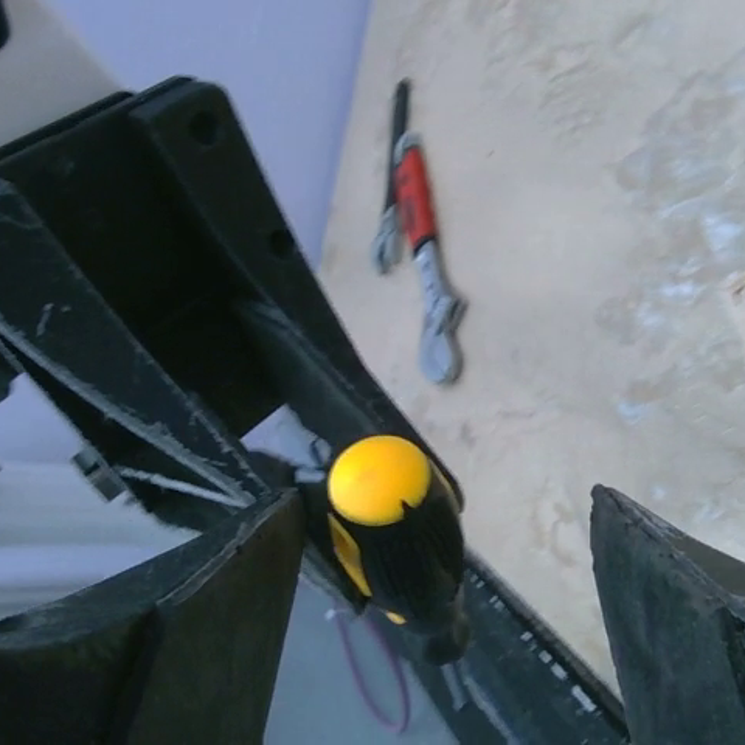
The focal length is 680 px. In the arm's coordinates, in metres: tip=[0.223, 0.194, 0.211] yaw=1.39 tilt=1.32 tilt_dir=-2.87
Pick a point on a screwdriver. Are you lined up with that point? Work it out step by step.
Screwdriver: pixel (396, 528)
Going straight down, the gripper lands at: (443, 501)
Gap right in the image ≈ 0.004 m
Gap up in the image ≈ -0.006 m
Image right, in the arm's axes = (cos(yaw), sin(yaw)) = (cos(1.39), sin(1.39)) = (0.180, 0.984)
Image up, in the arm's axes = (-sin(yaw), cos(yaw)) = (-0.984, 0.180)
Move = gap right × image right + gap up × image up = 0.004 × (0.180, 0.984) + (-0.006) × (-0.984, 0.180) = (0.007, 0.003) m
Goal = tip + move = (0.223, 0.194) + (0.007, 0.003) = (0.230, 0.197) m
Length of the move = √(0.007² + 0.003²) = 0.008 m
Lined up (within 0.02 m)? 0.008 < 0.02, so yes
